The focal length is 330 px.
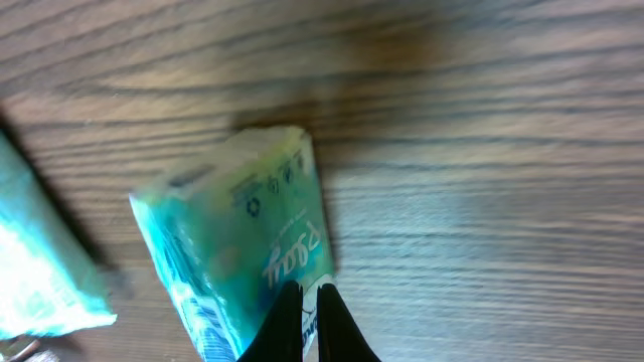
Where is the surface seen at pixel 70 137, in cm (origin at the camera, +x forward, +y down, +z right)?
(13.4, -1.8, -10.3)

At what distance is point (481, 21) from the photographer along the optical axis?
0.091m

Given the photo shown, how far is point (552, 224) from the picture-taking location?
0.375ft

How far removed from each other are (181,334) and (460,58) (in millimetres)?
190

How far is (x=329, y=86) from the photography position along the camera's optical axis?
10.7cm

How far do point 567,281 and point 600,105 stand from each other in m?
0.068

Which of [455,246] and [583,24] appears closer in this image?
[583,24]

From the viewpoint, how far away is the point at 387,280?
138 millimetres

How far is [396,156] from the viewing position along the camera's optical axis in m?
0.113

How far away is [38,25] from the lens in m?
0.115

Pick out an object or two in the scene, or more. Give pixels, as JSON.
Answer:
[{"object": "teal packet", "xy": [242, 231]}]

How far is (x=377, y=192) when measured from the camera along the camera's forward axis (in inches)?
4.76

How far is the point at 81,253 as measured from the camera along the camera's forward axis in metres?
0.153

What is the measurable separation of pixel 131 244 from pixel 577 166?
7.28 inches

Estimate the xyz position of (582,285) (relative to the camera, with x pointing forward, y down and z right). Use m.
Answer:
(0.123, 0.040, 0.100)

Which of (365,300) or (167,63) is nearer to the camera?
(167,63)

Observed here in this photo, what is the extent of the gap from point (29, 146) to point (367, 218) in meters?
0.148

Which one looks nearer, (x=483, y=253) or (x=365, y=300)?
(x=483, y=253)
